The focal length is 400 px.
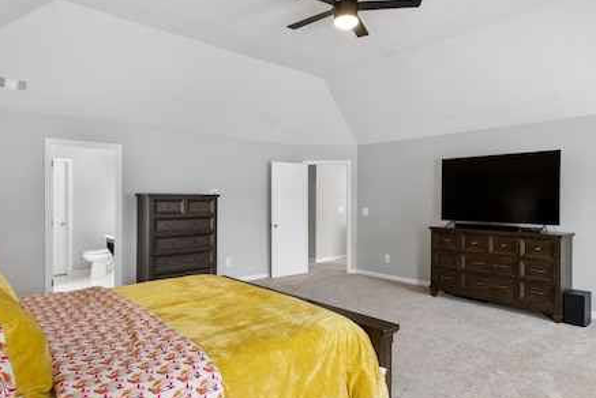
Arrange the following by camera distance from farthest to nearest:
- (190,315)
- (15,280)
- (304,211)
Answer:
1. (304,211)
2. (15,280)
3. (190,315)

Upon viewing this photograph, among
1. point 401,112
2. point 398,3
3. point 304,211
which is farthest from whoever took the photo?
point 304,211

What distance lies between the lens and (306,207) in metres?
7.03

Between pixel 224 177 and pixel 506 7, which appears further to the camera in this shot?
pixel 224 177

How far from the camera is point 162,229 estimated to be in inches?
205

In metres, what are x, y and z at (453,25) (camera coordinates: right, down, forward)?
(1.59, -1.76, 3.93)

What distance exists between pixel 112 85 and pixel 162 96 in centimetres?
58

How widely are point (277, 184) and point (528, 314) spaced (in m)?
4.13

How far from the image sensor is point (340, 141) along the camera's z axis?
6.92 metres

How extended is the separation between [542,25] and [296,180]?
4.24m

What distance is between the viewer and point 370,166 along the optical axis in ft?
22.1

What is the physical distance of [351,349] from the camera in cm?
208

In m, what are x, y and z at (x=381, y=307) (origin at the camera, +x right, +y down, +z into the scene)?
(1.04, 1.34, 4.81)

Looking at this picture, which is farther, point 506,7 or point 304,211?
point 304,211

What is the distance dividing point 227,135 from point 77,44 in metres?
2.45

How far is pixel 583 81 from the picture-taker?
3.97m

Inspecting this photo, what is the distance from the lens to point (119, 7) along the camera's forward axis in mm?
3810

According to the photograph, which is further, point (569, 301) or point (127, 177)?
point (127, 177)

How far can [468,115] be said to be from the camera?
517 cm

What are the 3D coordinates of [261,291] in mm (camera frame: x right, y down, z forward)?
(-252, 657, 2852)

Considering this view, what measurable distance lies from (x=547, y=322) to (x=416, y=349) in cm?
179

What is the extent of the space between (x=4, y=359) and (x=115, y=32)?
11.9ft

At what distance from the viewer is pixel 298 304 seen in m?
2.49
